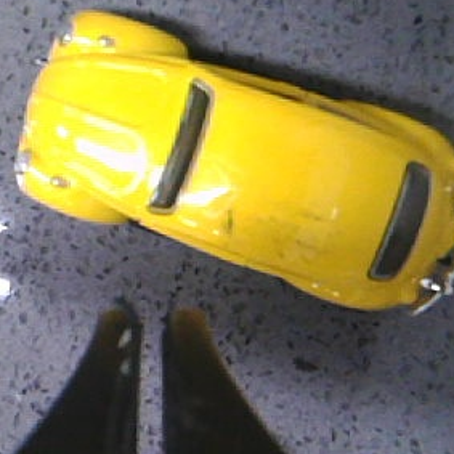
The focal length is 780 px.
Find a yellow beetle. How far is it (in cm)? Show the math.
Pixel: (339, 196)
Edges: (222, 257), (280, 82)
Size in pixels = √((280 − 222)² + (257 − 82)²) = 184 px
Real size ≈ 4.2 cm
Depth = focal length × real size / size in pixels = 780 × 4.2 / 184 = 17.8 cm
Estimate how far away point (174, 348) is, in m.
0.101
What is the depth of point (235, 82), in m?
0.170
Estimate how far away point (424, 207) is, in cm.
17.4
